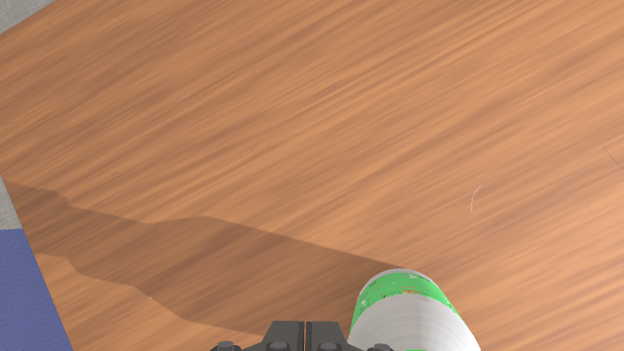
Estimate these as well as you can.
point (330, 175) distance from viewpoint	10.1 inches
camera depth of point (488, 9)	9.8 inches
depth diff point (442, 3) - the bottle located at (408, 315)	3.7 inches
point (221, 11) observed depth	10.7 inches
